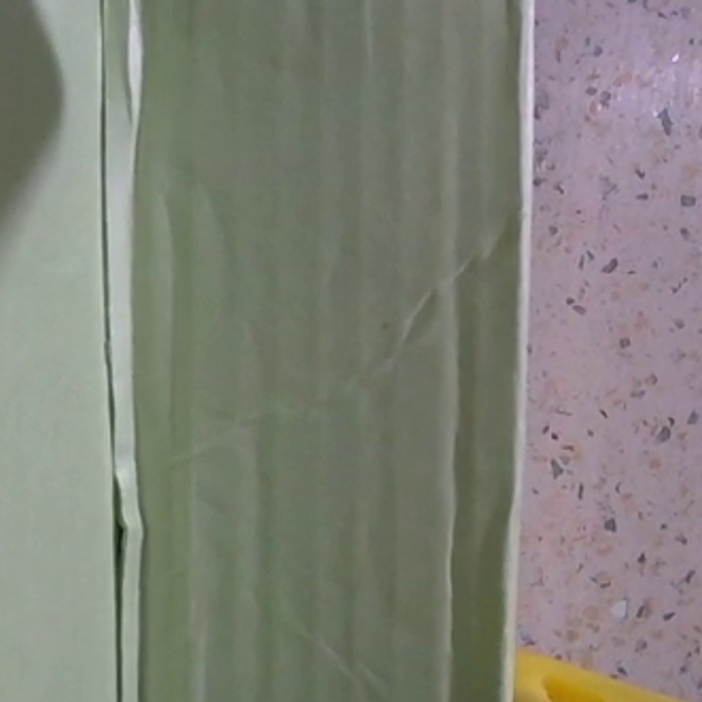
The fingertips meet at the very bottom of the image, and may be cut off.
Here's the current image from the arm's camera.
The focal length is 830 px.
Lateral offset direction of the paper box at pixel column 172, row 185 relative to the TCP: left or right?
Left.

